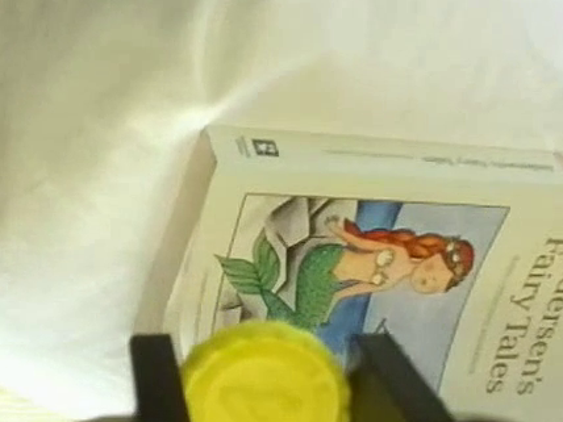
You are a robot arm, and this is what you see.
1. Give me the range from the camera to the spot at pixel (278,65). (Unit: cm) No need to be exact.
33 cm
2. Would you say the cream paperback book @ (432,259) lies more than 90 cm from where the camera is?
No
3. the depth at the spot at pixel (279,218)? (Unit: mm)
366 mm
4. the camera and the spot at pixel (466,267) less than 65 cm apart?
Yes
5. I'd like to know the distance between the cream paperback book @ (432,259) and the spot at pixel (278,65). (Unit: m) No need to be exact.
0.11 m
